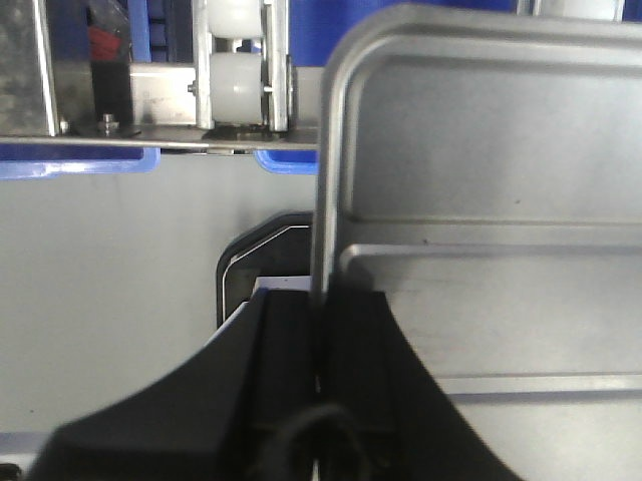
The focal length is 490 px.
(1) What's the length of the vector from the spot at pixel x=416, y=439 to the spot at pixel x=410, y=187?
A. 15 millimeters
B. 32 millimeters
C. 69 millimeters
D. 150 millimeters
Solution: C
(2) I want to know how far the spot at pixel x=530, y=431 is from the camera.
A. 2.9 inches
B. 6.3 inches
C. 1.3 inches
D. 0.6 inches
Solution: B
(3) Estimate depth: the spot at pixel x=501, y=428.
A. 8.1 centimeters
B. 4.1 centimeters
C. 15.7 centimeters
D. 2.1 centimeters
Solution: C
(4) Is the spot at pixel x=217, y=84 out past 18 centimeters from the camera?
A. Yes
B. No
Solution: A
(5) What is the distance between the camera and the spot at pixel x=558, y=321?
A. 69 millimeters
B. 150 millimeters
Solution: B
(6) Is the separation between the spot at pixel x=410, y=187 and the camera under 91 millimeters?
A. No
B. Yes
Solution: A
